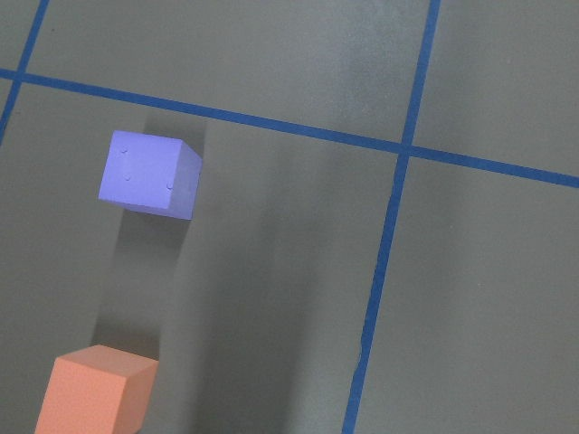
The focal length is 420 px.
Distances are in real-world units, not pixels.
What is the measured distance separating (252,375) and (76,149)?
0.916 feet

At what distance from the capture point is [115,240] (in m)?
0.40

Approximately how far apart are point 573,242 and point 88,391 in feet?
1.39

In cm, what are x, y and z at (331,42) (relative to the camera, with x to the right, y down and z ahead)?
(4.1, -17.1, 41.2)

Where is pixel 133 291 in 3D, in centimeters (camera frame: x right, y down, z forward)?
(-14.6, 7.1, 39.1)

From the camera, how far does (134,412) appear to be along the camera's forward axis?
347 mm

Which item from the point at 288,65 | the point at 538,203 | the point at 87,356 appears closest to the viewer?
the point at 87,356

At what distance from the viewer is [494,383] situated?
0.36m

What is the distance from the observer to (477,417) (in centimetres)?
35.3

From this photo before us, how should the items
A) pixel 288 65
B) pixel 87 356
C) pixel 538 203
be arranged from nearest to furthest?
pixel 87 356
pixel 538 203
pixel 288 65

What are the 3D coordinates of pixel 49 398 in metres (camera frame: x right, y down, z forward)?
(-0.185, 0.141, 0.320)

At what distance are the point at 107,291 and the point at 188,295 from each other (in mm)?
79

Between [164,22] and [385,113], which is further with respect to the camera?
[164,22]

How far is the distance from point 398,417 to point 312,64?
334 mm

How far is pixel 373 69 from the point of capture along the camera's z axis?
40.5 cm

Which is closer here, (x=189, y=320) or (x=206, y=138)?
(x=189, y=320)

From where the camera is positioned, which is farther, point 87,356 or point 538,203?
point 538,203

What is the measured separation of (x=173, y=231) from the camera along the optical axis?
1.301 ft

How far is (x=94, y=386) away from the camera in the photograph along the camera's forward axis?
0.32m

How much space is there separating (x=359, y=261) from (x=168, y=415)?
220 mm

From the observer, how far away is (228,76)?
415mm

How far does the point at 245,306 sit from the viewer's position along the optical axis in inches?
15.00

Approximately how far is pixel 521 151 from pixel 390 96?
13.0 centimetres
